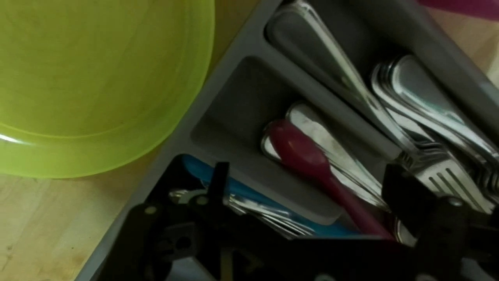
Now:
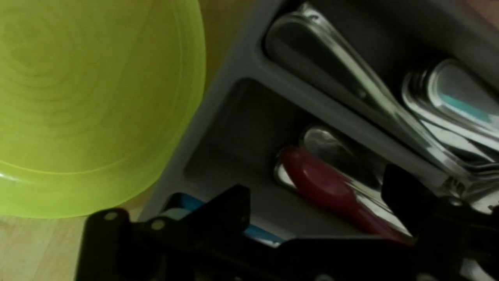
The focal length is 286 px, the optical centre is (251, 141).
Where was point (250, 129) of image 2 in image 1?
[243, 104]
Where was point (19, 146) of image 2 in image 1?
[16, 108]
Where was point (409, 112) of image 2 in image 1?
[375, 98]
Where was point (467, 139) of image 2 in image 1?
[417, 122]
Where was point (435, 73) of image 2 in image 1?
[398, 65]
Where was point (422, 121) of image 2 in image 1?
[384, 105]
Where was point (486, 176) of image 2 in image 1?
[429, 152]
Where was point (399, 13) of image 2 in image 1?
[375, 14]
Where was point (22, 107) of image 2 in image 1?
[24, 68]
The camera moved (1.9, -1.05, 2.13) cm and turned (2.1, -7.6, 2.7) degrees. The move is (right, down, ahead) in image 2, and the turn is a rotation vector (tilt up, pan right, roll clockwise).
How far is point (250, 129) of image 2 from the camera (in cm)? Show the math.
Match in image 1: (243, 104)
Lens distortion: small
Corrected for the turn = (243, 104) rotated by (-2.1, 7.6, -2.7) degrees = (279, 114)
Disparity in x = 279 - 250 = 29 px
Pixels from centre = 279 - 251 = 28 px
Depth = (focal length × move right - pixels from centre × move ahead) / disparity = (286 × 1.9 - 28 × 2.13) / 29 = (543.4 - 59.64) / 29 = 483.76 / 29 = 16.7 cm
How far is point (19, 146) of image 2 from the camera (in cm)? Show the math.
Match in image 1: (16, 108)
Lens distortion: small
Corrected for the turn = (16, 108) rotated by (-2.1, 7.6, -2.7) degrees = (73, 130)
Disparity in x = 73 - 19 = 54 px
Pixels from centre = 73 - 251 = -178 px
Depth = (focal length × move right - pixels from centre × move ahead) / disparity = (286 × 1.9 - (-178) × 2.13) / 54 = (543.4 - (-379.14)) / 54 = 922.54 / 54 = 17.1 cm
